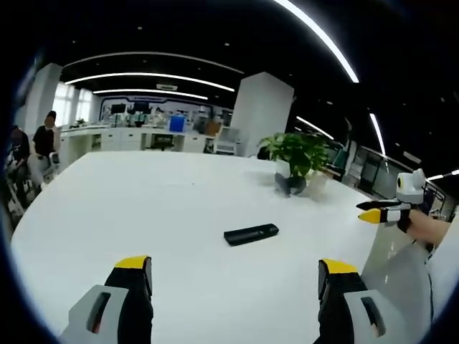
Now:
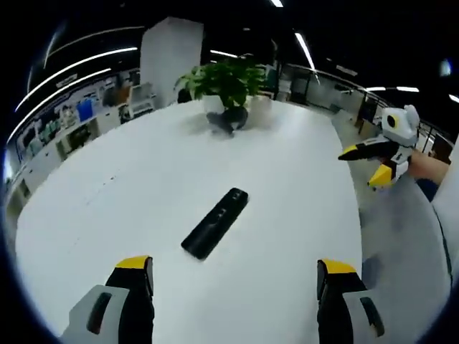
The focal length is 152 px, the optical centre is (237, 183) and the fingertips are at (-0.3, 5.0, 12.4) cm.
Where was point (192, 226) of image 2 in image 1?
[235, 230]
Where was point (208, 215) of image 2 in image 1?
[248, 228]
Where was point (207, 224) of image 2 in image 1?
[246, 233]
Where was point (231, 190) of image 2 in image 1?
[269, 224]
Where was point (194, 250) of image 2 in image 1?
[230, 238]
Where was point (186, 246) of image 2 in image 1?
[225, 235]
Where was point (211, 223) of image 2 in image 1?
[248, 233]
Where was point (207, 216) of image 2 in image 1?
[248, 228]
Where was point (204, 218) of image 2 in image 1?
[245, 228]
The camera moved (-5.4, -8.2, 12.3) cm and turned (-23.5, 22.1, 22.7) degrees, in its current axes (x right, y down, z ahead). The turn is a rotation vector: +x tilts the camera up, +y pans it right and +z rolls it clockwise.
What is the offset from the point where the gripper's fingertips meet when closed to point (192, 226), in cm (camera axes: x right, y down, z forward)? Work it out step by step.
Match in image 1: (235, 230)
Lens distortion: small
With the camera's turn undone = (235, 230) rotated by (23.5, -22.1, -22.7) degrees = (182, 177)
Parallax in y = 177 - 226 = -49 px
Pixels from centre = 177 - 183 = -6 px
Depth = (focal length × move down - pixels from centre × move ahead) / parallax = (152 × (-8.2) - (-6) × 12.3) / (-49) = (-1246.4 - (-73.8)) / (-49) = -1172.6 / (-49) = 23.9 cm
Right of the camera ≈ -7.4 cm
Down from the camera ≈ 7.1 cm
Offset = (right, down, depth) - fingertips = (-7.4, 7.1, 23.9) - (-0.3, 5.0, 12.4) = (-7.1, 2.1, 11.5) cm
Between the fingers? no
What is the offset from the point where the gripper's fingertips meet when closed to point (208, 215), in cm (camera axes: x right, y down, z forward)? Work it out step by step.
Match in image 1: (248, 228)
Lens distortion: small
With the camera's turn undone = (248, 228) rotated by (23.5, -22.1, -22.7) degrees = (194, 170)
Parallax in y = 170 - 215 = -45 px
Pixels from centre = 170 - 183 = -13 px
Depth = (focal length × move down - pixels from centre × move ahead) / parallax = (152 × (-8.2) - (-13) × 12.3) / (-45) = (-1246.4 - (-159.9)) / (-45) = -1086.5 / (-45) = 24.1 cm
Right of the camera = (x - centre x) × depth / focal length = (208 - 237) × 24.1 / 152 = -4.6 cm
Down from the camera = (y - centre y) × depth / focal length = (215 - 183) × 24.1 / 152 = 5.1 cm
Offset = (right, down, depth) - fingertips = (-4.6, 5.1, 24.1) - (-0.3, 5.0, 12.4) = (-4.3, 0.1, 11.7) cm
Between the fingers? no
